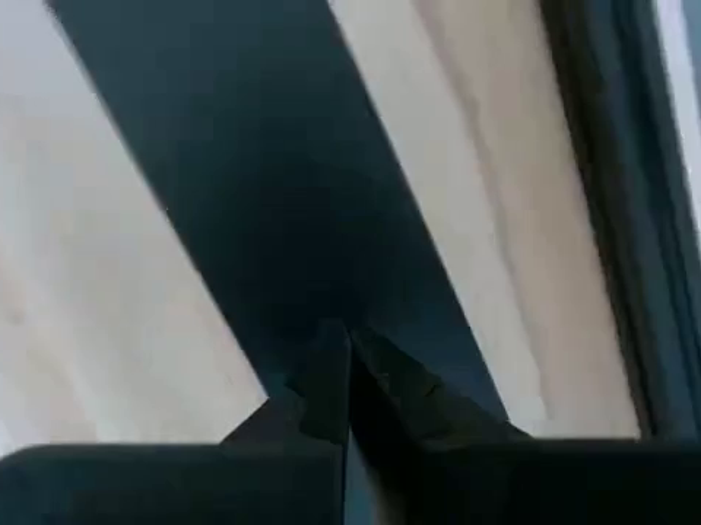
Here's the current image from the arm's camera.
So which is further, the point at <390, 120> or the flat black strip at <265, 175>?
The point at <390, 120>
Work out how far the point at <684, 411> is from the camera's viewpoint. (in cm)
Around 17.4 cm
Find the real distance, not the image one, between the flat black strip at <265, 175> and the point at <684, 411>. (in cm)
Around 16.6 cm
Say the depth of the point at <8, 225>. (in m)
Around 0.133 m
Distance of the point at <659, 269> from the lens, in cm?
Around 16.1 cm
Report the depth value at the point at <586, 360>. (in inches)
Around 6.7 in
